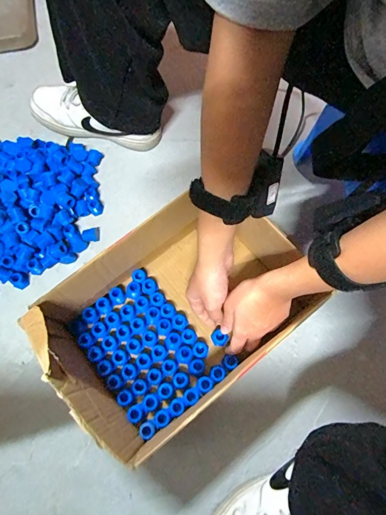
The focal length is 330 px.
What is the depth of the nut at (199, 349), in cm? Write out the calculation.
Endpoints: (200, 340), (200, 358)
Real span ≈ 2.6 cm
Span in pixels = 358 − 340 = 18 px
Distance from the camera = focal length × real span / span in pixels = 330 × 2.6 / 18 = 47.7 cm
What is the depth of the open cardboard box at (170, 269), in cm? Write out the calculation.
Endpoints: (66, 405), (278, 229)
Real span ≈ 36.5 cm
Span in pixels = √((278 − 66)² + (405 − 229)²) = 276 px
Distance from the camera = focal length × real span / span in pixels = 330 × 36.5 / 276 = 43.6 cm
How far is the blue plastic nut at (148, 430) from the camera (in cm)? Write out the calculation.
Endpoints: (139, 435), (155, 425)
Real span ≈ 2.5 cm
Span in pixels = √((155 − 139)² + (435 − 425)²) = 19 px
Distance from the camera = focal length × real span / span in pixels = 330 × 2.5 / 19 = 43.4 cm
